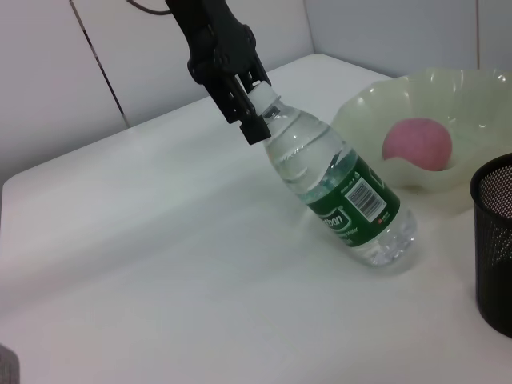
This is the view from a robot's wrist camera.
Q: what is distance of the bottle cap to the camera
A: about 0.372 m
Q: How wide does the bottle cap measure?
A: about 0.018 m
